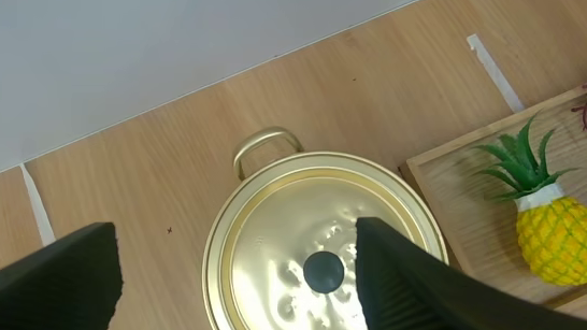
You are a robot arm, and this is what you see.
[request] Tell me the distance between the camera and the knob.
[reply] about 28.4 cm
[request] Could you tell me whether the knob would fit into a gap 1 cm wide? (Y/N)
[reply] N
